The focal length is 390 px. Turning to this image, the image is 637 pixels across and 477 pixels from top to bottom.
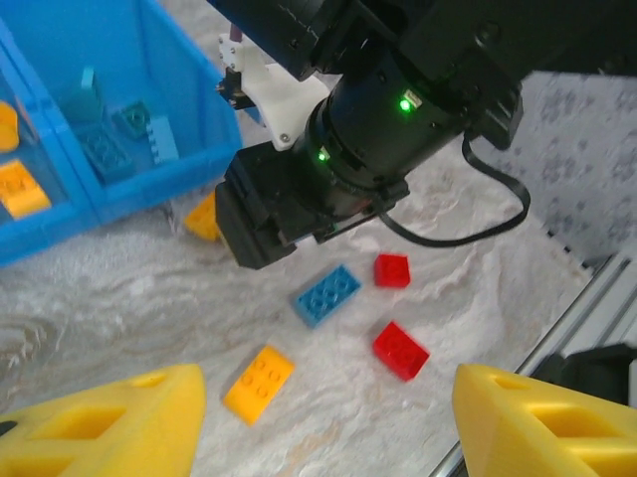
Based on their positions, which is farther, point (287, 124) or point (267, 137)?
point (267, 137)

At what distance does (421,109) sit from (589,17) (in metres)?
0.060

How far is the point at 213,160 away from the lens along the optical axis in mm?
390

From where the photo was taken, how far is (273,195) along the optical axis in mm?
222

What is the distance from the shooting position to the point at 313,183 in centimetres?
21.2

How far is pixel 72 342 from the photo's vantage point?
323mm

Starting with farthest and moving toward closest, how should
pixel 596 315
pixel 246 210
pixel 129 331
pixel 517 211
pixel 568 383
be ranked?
pixel 517 211
pixel 596 315
pixel 129 331
pixel 568 383
pixel 246 210

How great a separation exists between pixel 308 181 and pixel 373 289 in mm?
225

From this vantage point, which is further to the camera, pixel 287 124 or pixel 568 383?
pixel 568 383

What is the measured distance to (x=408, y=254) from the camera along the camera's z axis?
17.62 inches

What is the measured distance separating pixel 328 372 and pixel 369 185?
220 mm

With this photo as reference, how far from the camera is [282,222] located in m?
0.220

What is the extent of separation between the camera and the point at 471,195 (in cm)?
52.2

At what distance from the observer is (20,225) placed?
30.9 cm

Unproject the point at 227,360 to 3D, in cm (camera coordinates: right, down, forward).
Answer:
(-8.4, 10.7, 34.3)

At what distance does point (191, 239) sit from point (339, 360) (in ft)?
0.623

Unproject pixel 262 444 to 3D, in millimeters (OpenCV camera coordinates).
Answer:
(-50, 167, 315)
